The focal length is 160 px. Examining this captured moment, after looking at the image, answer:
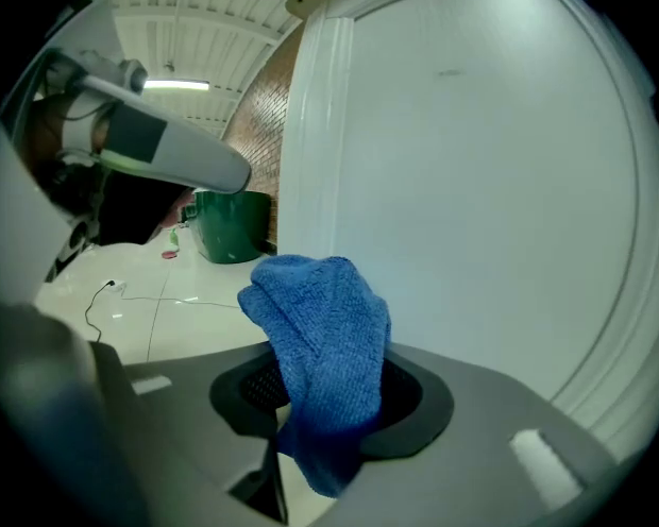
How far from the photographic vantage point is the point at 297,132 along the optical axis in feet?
0.475

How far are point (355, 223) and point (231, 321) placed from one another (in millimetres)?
605

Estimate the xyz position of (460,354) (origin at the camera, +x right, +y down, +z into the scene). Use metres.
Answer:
(0.082, 0.058, 0.076)

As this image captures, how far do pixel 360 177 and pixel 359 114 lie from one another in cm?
5.4

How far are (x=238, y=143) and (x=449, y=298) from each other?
9.891 feet

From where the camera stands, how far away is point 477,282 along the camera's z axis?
67 mm

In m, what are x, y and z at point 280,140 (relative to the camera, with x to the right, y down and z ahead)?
(-0.393, -0.962, 1.049)

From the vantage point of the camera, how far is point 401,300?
0.103m

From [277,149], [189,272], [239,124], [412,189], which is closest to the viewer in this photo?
[412,189]

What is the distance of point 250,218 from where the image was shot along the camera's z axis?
1.066m

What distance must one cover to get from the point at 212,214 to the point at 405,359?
1.247 metres

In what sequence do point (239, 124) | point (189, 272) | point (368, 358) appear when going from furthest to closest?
1. point (239, 124)
2. point (189, 272)
3. point (368, 358)

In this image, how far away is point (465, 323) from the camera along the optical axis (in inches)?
2.90

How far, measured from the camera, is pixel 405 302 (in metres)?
0.101

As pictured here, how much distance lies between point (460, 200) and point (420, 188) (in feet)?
0.079

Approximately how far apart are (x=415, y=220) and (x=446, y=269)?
3.4cm

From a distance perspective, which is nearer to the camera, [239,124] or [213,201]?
[213,201]

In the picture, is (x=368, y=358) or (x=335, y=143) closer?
(x=368, y=358)

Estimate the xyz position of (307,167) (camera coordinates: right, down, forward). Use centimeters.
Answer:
(-2.1, -9.3, 14.1)

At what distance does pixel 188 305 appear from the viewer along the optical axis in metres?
0.563

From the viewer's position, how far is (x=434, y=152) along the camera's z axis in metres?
0.070

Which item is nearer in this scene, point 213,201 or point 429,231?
point 429,231

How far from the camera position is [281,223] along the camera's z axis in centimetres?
19.4
